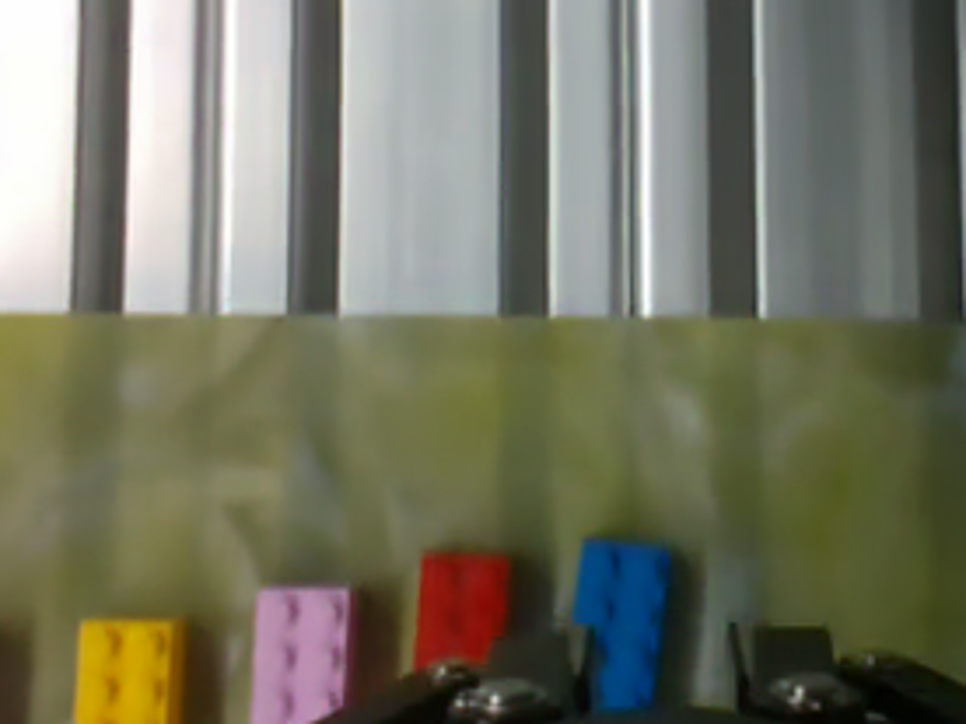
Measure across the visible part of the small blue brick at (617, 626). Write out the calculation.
True size ≈ 1.6 cm
Edges: (576, 622), (663, 631)
Apparent size = sqrt((663 - 576)^2 + (631 - 622)^2) = 87 px
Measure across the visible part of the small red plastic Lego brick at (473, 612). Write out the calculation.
True size ≈ 1.6 cm
Edges: (418, 609), (505, 615)
Apparent size = sqrt((505 - 418)^2 + (615 - 609)^2) = 87 px
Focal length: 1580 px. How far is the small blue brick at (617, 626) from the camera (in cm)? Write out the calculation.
Distance from the camera = focal length * true size / apparent size = 1580 * 1.6 / 87 = 29.1 cm
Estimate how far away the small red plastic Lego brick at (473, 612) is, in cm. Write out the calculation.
Distance from the camera = focal length * true size / apparent size = 1580 * 1.6 / 87 = 29.1 cm
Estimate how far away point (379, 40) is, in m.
0.303
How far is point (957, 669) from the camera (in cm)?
29.3
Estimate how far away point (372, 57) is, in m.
0.303
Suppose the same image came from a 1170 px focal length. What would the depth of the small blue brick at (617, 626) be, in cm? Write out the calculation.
Distance from the camera = focal length * true size / apparent size = 1170 * 1.6 / 87 = 21.5 cm
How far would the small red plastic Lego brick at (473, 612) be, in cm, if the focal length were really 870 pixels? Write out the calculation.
Distance from the camera = focal length * true size / apparent size = 870 * 1.6 / 87 = 16.0 cm
